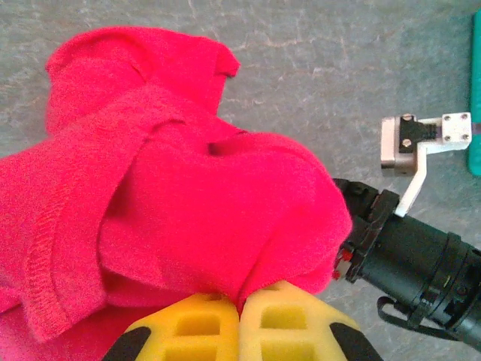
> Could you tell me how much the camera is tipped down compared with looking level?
roughly 66°
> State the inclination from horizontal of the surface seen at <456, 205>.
roughly 0°
